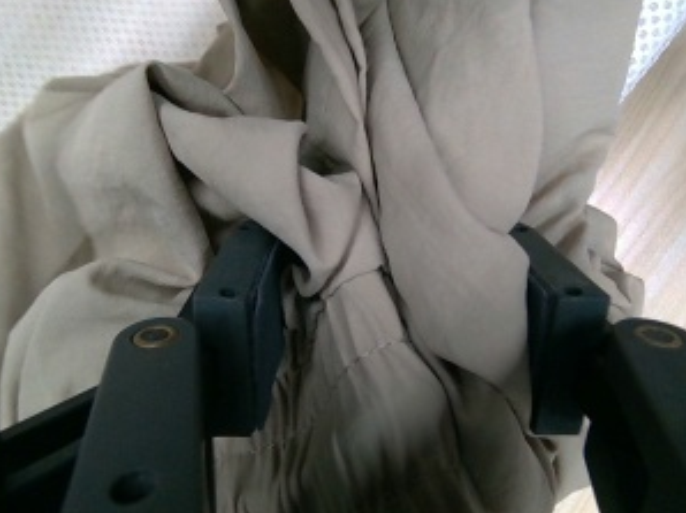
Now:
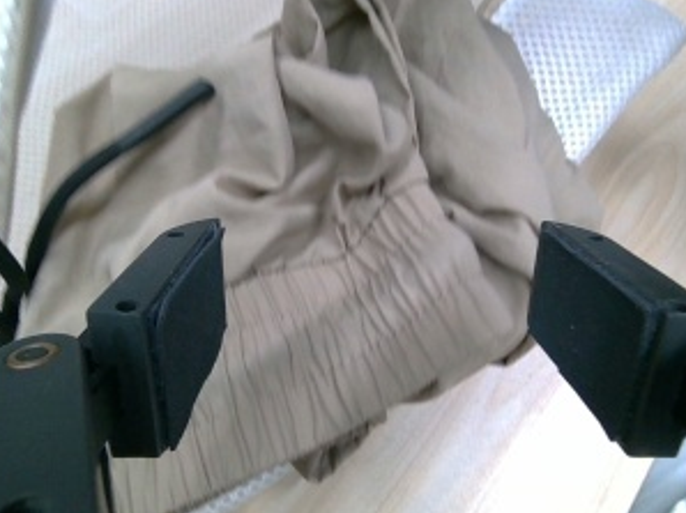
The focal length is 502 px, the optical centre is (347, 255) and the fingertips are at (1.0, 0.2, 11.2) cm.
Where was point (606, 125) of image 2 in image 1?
[678, 26]
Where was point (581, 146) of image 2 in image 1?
[642, 63]
